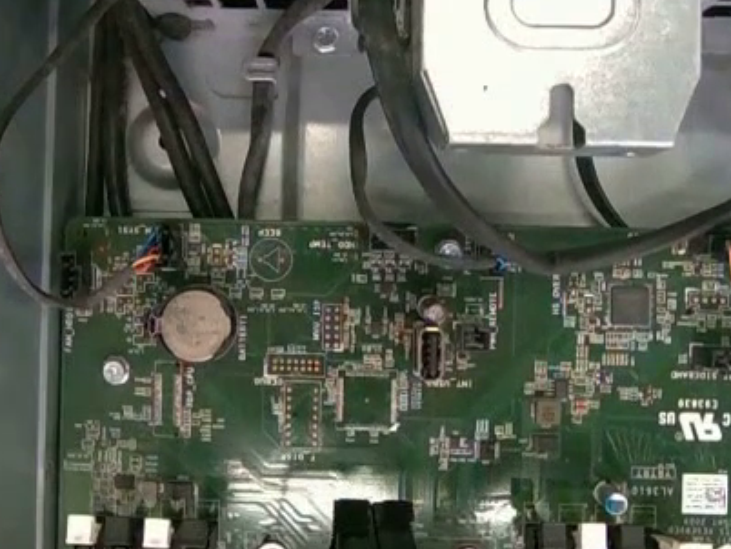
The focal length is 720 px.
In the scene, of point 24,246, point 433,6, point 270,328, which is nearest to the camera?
point 433,6

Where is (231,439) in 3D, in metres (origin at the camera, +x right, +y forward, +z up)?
(-0.038, 0.206, -0.047)

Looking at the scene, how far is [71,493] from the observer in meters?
0.20

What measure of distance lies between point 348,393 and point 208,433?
42 mm

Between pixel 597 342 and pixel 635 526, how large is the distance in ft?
0.17

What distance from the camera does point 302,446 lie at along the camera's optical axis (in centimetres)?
20.6

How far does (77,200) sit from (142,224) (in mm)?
24

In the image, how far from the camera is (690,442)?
20.9 centimetres

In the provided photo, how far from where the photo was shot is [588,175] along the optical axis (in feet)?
0.69

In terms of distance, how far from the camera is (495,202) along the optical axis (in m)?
0.22

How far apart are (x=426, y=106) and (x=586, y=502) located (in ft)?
0.44

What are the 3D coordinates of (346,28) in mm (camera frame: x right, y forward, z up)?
(-6, 215, 74)

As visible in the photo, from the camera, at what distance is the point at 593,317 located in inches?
8.18

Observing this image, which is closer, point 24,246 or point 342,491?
point 24,246

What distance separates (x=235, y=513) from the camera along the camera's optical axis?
20.6cm

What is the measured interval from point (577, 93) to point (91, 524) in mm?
159

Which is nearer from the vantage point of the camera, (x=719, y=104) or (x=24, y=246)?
(x=24, y=246)

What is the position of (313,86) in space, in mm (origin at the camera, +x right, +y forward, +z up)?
(-16, 219, 58)

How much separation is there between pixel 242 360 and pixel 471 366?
0.07 metres

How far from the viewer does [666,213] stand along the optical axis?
8.71 inches

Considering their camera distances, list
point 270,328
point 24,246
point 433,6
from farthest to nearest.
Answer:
1. point 270,328
2. point 24,246
3. point 433,6

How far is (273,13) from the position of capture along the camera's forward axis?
21.2 cm

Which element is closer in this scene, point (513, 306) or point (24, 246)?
point (24, 246)
